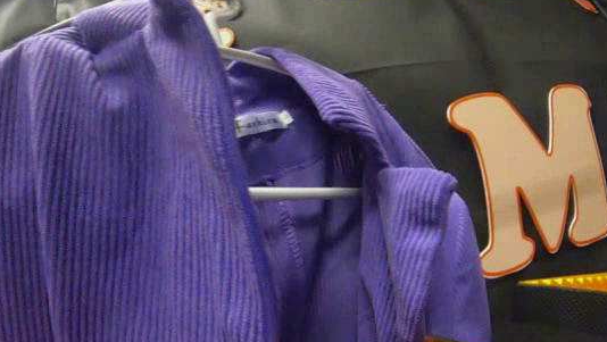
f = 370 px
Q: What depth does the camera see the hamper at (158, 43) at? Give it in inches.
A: No hamper in this image.
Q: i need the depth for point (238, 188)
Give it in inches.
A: 3.7
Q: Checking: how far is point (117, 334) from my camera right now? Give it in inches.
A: 3.4
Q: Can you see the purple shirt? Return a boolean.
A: True
